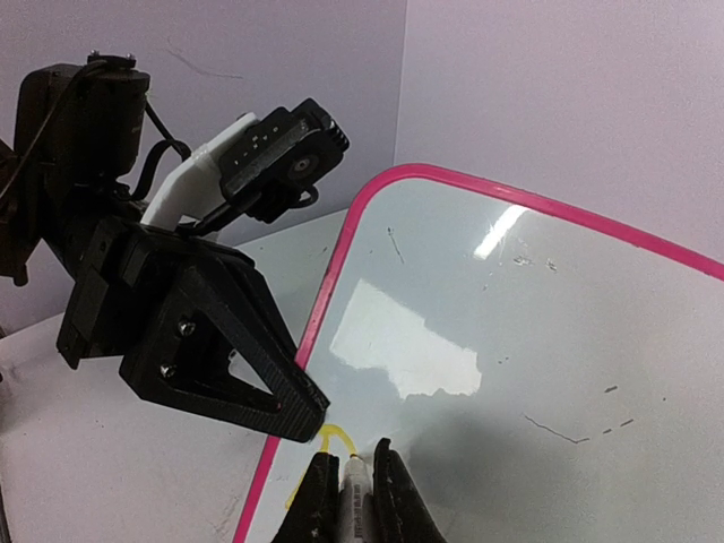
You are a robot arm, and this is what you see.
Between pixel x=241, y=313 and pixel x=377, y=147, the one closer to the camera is pixel x=241, y=313.
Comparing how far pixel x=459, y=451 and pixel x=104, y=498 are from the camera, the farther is pixel x=104, y=498.
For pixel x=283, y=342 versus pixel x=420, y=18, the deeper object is pixel x=420, y=18.
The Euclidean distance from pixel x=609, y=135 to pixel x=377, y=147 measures 452 mm.
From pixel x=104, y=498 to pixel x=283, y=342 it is 267 mm.
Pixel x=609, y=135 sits 430 mm from the camera.
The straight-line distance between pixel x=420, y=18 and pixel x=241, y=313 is 672 mm.
